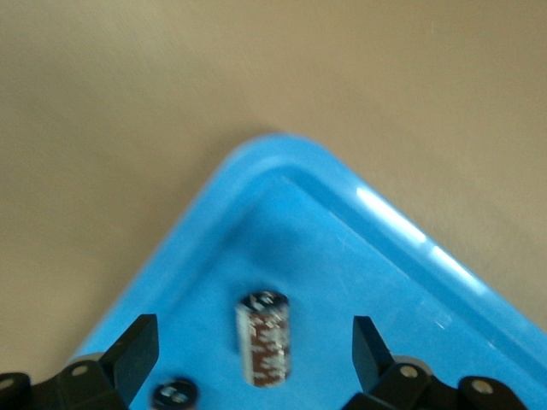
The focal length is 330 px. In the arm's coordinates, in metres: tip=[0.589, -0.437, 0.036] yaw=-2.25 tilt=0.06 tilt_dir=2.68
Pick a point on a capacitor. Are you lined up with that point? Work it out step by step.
Capacitor: at (262, 311)
Spot straight below the gripper: (256, 318)
Offset right in the picture ≈ 0.004 m
Offset up in the picture ≈ 0.003 m
Picture right, in the arm's axes = (cos(yaw), sin(yaw)) = (cos(-2.25), sin(-2.25)) = (-0.628, -0.778)
Picture up, in the arm's axes = (-sin(yaw), cos(yaw)) = (0.778, -0.628)
Move = offset right × picture right + offset up × picture up = 0.004 × (-0.628, -0.778) + 0.003 × (0.778, -0.628) = (0.000, -0.005) m
New position = tip + move = (0.589, -0.437) + (0.000, -0.005) = (0.589, -0.442) m
Distance to move = √(0.000² + (-0.005)²) = 0.005 m
Lined up (within 0.02 m)? 0.005 < 0.02, so yes
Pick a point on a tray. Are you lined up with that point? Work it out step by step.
Tray: at (284, 221)
Spot straight below the gripper: (256, 318)
Offset right in the picture ≈ 0.017 m
Offset up in the picture ≈ 0.049 m
Picture right, in the arm's axes = (cos(yaw), sin(yaw)) = (cos(-2.25), sin(-2.25)) = (-0.628, -0.778)
Picture up, in the arm's axes = (-sin(yaw), cos(yaw)) = (0.778, -0.628)
Move = offset right × picture right + offset up × picture up = 0.017 × (-0.628, -0.778) + 0.049 × (0.778, -0.628) = (0.027, -0.044) m
New position = tip + move = (0.589, -0.437) + (0.027, -0.044) = (0.616, -0.481) m
Distance to move = √(0.027² + (-0.044)²) = 0.052 m
Lined up (within 0.02 m)? 0.052 ≥ 0.02, so no
